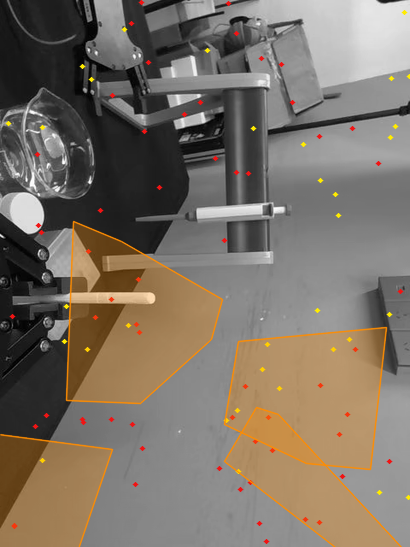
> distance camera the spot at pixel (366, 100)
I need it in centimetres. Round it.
198cm.
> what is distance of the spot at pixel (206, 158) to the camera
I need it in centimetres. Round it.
182cm.
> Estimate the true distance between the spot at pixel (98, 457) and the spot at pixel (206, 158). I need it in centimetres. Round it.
154cm.
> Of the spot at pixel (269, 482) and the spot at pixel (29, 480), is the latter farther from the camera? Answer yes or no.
Yes.
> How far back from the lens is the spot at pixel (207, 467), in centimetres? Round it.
64cm.
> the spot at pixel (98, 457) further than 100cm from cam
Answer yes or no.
No.
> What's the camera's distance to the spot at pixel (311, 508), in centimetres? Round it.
55cm.
